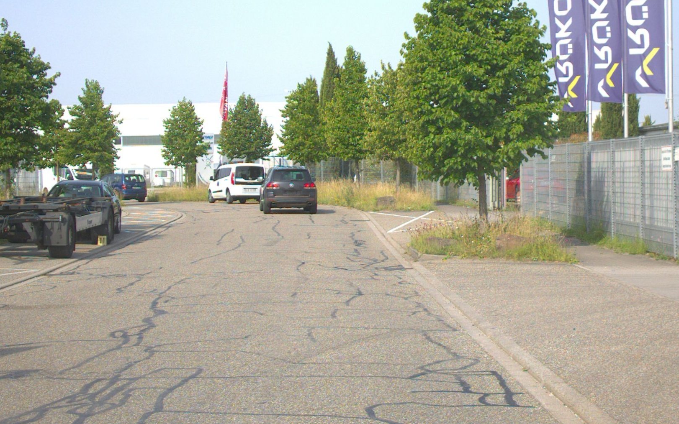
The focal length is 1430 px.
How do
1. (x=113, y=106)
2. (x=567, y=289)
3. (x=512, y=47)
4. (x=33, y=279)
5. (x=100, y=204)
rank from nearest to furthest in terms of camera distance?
(x=567, y=289)
(x=33, y=279)
(x=512, y=47)
(x=100, y=204)
(x=113, y=106)

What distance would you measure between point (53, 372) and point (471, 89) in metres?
15.4

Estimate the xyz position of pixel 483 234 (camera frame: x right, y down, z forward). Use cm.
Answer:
(270, 41, 2684)

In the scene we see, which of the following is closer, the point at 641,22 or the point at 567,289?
the point at 567,289

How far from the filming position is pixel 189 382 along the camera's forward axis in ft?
36.4

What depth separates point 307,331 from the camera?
1475cm

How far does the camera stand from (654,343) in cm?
1297

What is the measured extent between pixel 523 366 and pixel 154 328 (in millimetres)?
4638

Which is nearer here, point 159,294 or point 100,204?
point 159,294

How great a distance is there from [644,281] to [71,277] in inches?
375

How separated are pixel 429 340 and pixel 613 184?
1641 cm

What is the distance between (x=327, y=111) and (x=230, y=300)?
50.4 m

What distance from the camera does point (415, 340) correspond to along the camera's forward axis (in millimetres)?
14019

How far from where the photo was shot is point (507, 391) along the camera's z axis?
10.7m

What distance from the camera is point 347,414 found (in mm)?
9551

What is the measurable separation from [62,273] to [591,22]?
16.1 m

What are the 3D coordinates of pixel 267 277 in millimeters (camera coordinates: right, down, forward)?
(-1119, 1011, 22271)

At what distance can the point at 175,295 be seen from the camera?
19212 mm

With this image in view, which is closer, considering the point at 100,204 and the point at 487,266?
the point at 487,266

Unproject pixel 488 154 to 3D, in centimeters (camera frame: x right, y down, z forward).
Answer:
(274, -106, 2634)

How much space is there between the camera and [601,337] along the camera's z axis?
13646mm

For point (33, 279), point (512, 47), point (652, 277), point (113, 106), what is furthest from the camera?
point (113, 106)

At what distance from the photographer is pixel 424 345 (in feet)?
44.8
